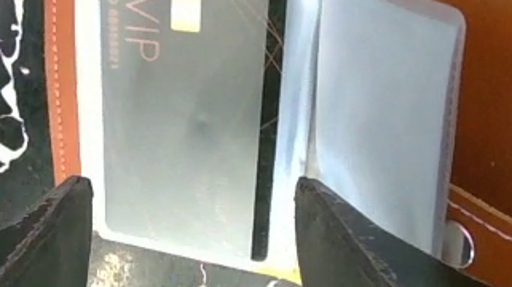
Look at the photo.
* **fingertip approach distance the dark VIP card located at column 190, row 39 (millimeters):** 46
